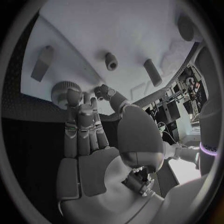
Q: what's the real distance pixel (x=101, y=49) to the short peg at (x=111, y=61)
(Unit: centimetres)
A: 1.7 cm.
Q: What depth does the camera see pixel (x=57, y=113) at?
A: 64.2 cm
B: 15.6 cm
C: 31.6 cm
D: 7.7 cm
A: B: 15.6 cm
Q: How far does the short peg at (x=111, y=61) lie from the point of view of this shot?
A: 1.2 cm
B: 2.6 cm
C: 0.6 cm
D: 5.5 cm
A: D: 5.5 cm
